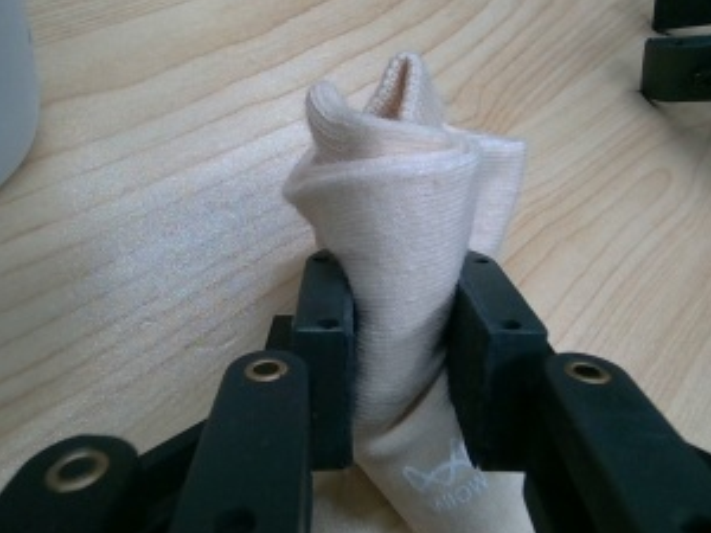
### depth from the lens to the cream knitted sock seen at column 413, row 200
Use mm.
81

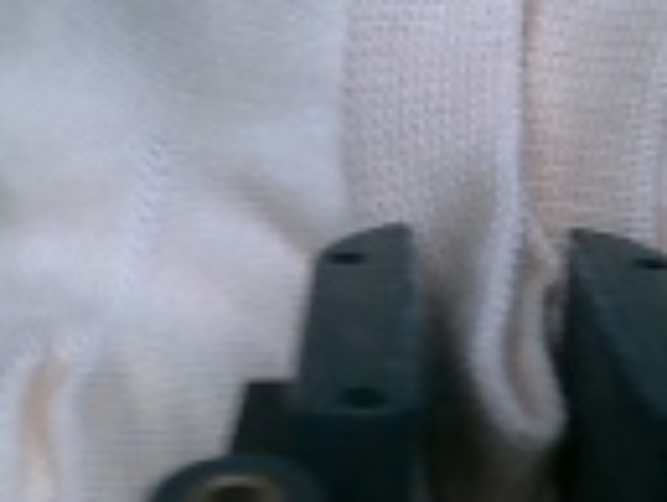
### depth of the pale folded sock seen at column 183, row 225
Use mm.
100

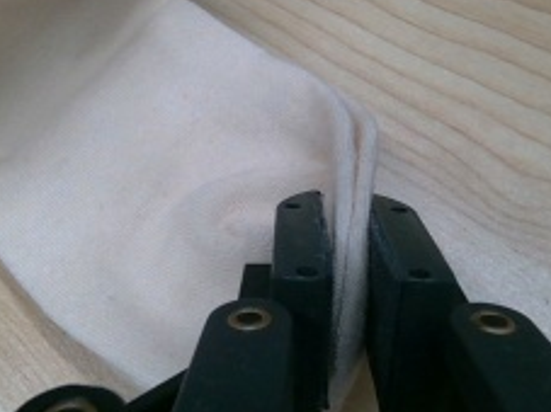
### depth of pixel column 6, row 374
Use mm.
112

